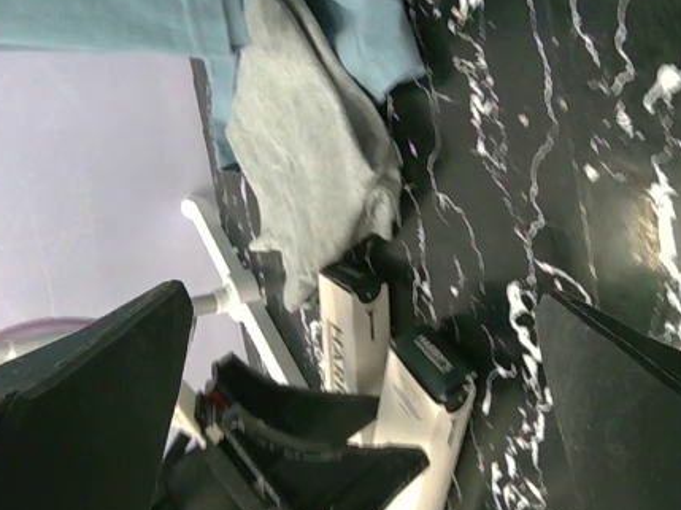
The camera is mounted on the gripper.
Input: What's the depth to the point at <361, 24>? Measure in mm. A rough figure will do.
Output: It's 380 mm away.
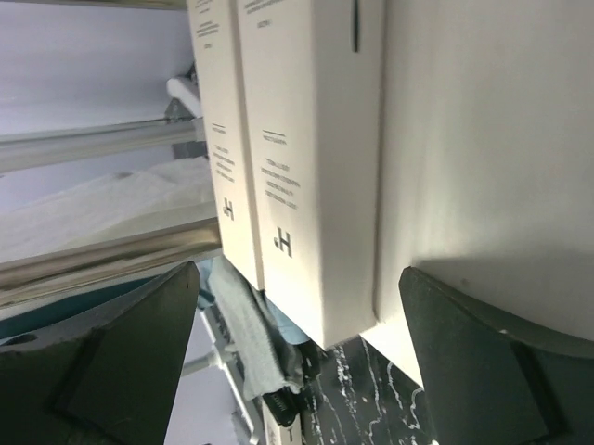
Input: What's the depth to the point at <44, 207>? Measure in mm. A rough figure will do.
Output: It's 516 mm away.
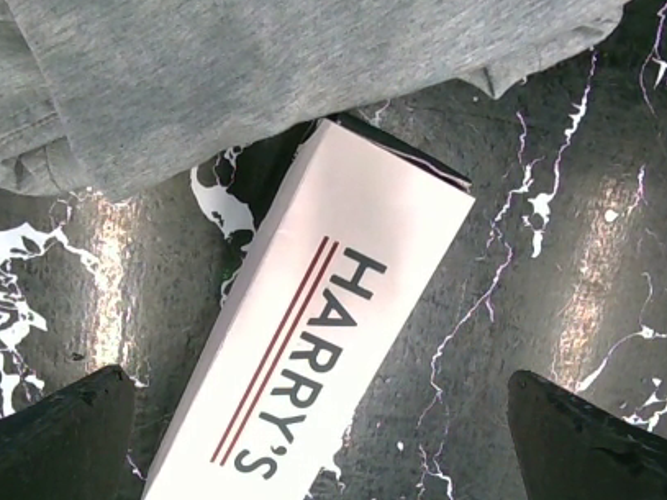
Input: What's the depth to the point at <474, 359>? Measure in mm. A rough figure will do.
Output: It's 274 mm away.
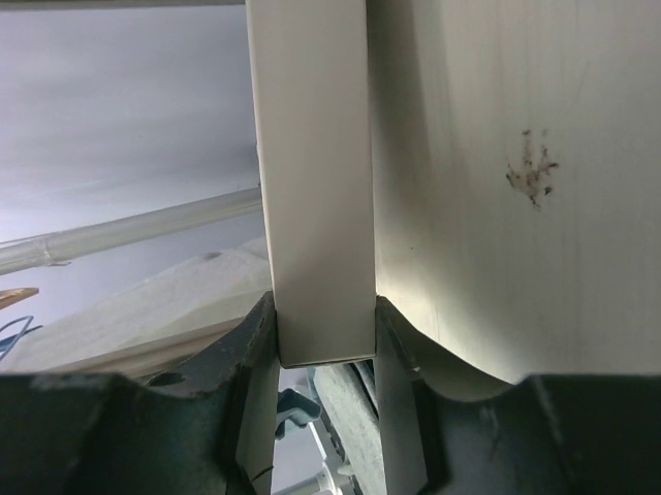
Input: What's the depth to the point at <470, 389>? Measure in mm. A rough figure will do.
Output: It's 66 mm away.
